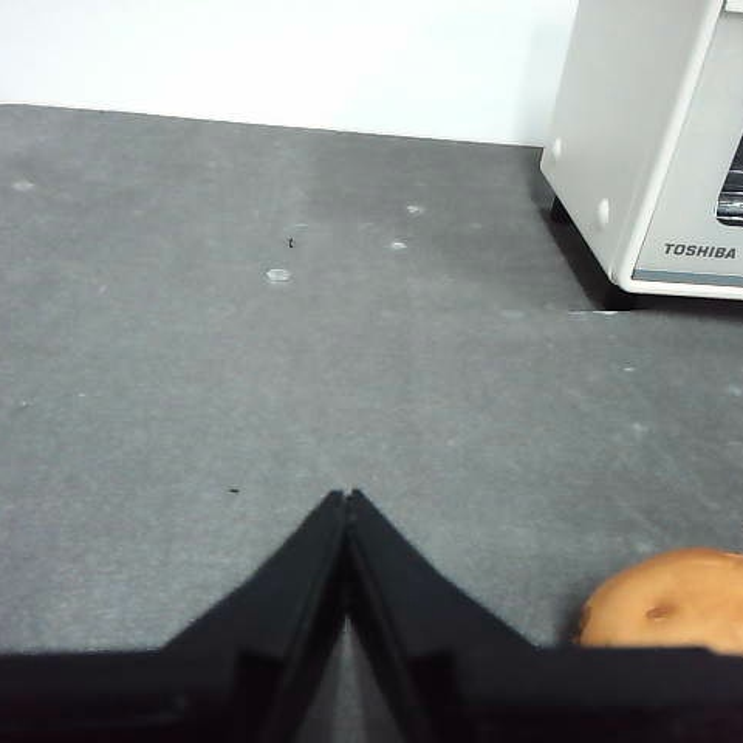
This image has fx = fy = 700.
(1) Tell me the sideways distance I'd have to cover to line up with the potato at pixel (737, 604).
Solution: right by 10.8 centimetres
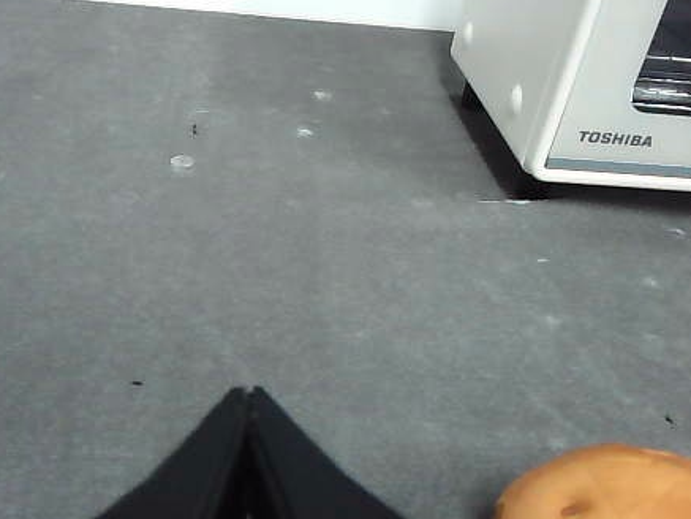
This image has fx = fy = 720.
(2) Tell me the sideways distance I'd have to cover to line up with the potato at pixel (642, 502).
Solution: right by 10.6 centimetres
